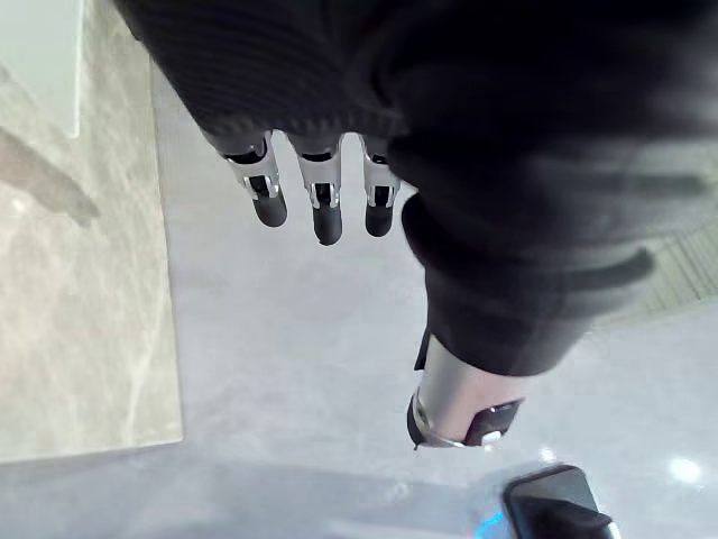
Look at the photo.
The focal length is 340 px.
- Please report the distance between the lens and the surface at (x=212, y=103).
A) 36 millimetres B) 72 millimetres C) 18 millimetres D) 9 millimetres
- B
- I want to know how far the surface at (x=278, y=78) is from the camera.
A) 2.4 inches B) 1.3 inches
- A
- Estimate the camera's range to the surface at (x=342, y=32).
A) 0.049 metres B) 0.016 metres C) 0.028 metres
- A
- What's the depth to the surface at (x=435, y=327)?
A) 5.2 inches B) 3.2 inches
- B
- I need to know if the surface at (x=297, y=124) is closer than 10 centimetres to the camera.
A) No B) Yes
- B
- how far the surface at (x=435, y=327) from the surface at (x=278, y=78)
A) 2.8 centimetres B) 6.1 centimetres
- B
